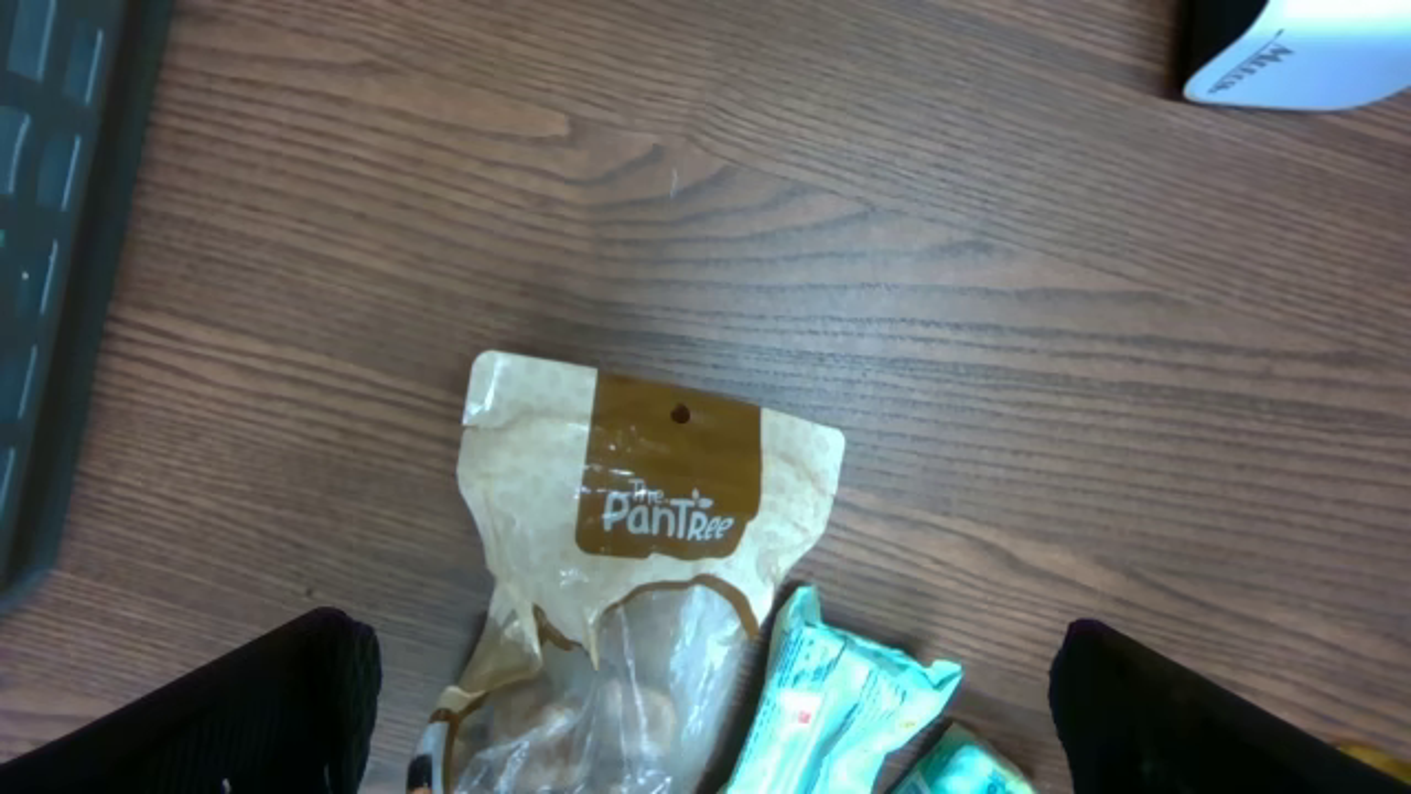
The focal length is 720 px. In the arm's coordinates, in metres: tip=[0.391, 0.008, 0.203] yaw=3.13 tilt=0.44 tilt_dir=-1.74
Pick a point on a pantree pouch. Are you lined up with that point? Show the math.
Pantree pouch: pixel (649, 488)
Spot straight below the gripper: (671, 486)
Offset right in the picture ≈ -0.008 m
Offset up in the picture ≈ -0.001 m
Picture right, in the arm's axes = (cos(yaw), sin(yaw)) = (cos(3.13), sin(3.13)) = (-1.000, 0.012)
Picture up, in the arm's axes = (-sin(yaw), cos(yaw)) = (-0.012, -1.000)
Move = offset right × picture right + offset up × picture up = -0.008 × (-1.000, 0.012) + (-0.001) × (-0.012, -1.000) = (0.008, 0.001) m
New position = tip + move = (0.391, 0.008) + (0.008, 0.001) = (0.399, 0.009) m
Length of the move = √(0.008² + 0.001²) = 0.008 m
Lined up (within 0.02 m)? 0.008 < 0.02, so yes
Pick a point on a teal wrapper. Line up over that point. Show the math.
Teal wrapper: pixel (849, 698)
Spot straight below the gripper: (671, 486)
Offset right in the picture ≈ 0.070 m
Offset up in the picture ≈ -0.085 m
Picture right, in the arm's axes = (cos(yaw), sin(yaw)) = (cos(3.13), sin(3.13)) = (-1.000, 0.012)
Picture up, in the arm's axes = (-sin(yaw), cos(yaw)) = (-0.012, -1.000)
Move = offset right × picture right + offset up × picture up = 0.070 × (-1.000, 0.012) + (-0.085) × (-0.012, -1.000) = (-0.069, 0.086) m
New position = tip + move = (0.391, 0.008) + (-0.069, 0.086) = (0.322, 0.094) m
Length of the move = √((-0.069)² + 0.086²) = 0.110 m
Already lined up (within 0.02 m)? 0.110 ≥ 0.02, so no
